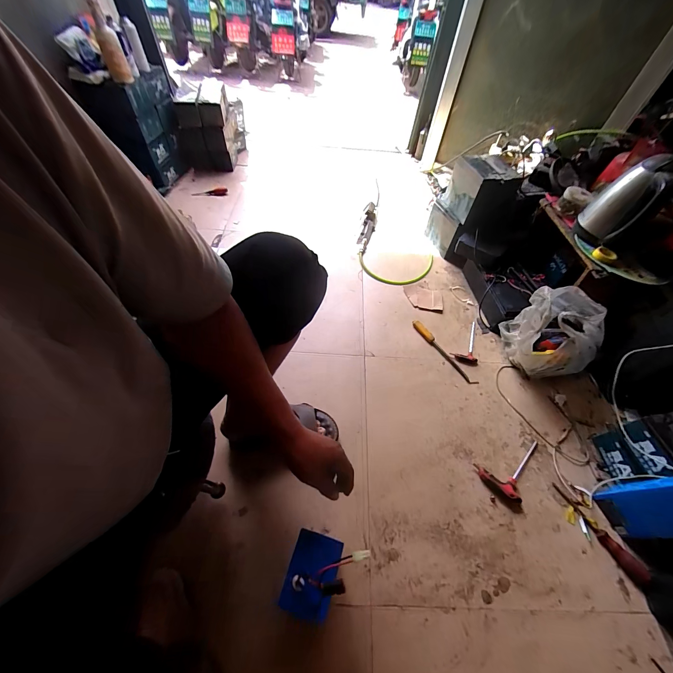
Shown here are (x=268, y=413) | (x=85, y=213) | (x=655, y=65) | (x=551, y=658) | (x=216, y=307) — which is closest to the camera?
(x=85, y=213)

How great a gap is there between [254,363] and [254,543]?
481mm

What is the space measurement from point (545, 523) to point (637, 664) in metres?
0.248

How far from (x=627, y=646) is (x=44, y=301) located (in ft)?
3.480

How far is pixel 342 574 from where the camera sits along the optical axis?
627mm

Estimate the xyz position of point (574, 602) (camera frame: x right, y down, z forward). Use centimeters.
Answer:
(50.5, 56.6, 61.3)

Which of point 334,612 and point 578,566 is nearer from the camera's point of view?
point 334,612

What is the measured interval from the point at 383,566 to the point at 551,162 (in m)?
1.382

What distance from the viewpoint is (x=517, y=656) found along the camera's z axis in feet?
1.847

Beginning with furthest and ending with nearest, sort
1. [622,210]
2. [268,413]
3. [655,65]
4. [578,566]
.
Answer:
[655,65] → [622,210] → [578,566] → [268,413]

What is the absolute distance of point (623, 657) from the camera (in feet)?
1.860

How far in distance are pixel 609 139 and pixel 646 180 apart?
0.454 meters

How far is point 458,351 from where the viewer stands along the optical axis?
962mm

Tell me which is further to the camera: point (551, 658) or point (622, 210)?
point (622, 210)

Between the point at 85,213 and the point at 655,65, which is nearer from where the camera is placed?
the point at 85,213

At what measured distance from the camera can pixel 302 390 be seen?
83.9cm

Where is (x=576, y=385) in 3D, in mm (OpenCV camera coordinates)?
(773, 161, 935)

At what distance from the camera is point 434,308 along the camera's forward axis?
1.065 m

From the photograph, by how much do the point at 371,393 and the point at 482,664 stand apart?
58.3 cm

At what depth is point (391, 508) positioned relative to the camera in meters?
0.689

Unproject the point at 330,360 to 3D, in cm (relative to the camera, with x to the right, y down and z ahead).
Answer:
(-2.0, 7.6, 92.2)

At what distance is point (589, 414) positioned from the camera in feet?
2.851

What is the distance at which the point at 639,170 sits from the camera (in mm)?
789
